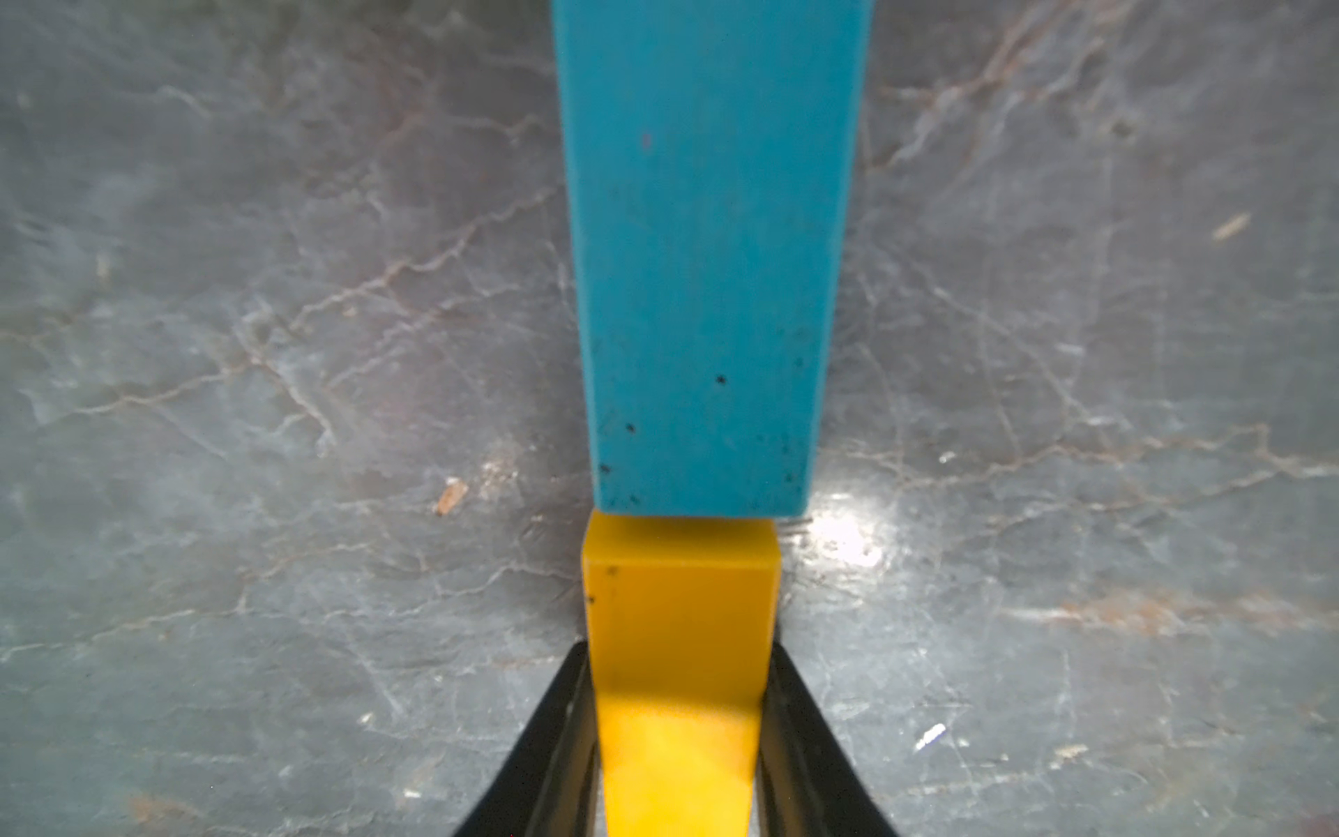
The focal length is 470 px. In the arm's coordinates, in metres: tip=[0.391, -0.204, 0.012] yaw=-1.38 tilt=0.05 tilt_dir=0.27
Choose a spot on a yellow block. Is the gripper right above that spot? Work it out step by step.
Yellow block: pixel (662, 710)
Spot straight below the gripper: (675, 670)
Offset right in the picture: about -0.002 m
Offset up in the picture: about 0.004 m
Picture right, in the arm's axes = (cos(yaw), sin(yaw)) = (cos(-1.38), sin(-1.38)) = (0.190, -0.982)
Picture up, in the arm's axes = (-sin(yaw), cos(yaw)) = (0.982, 0.190)
Move = offset right * picture right + offset up * picture up = -0.002 * (0.190, -0.982) + 0.004 * (0.982, 0.190) = (0.004, 0.003) m
Target = tip + move = (0.391, -0.204) + (0.004, 0.003) = (0.395, -0.201) m
Distance to move = sqrt(0.004^2 + 0.003^2) = 0.005 m
Lined up (within 0.02 m)? 0.005 < 0.02, so yes
